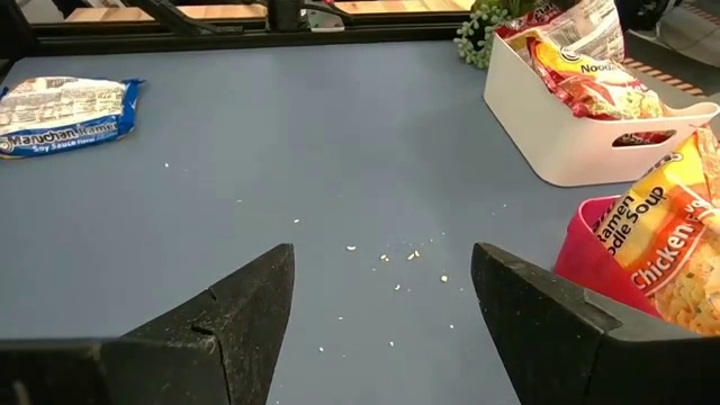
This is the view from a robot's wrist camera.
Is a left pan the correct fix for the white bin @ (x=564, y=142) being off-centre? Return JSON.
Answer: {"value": "no"}
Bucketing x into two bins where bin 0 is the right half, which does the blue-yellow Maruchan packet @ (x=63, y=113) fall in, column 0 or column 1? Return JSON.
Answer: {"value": "column 1"}
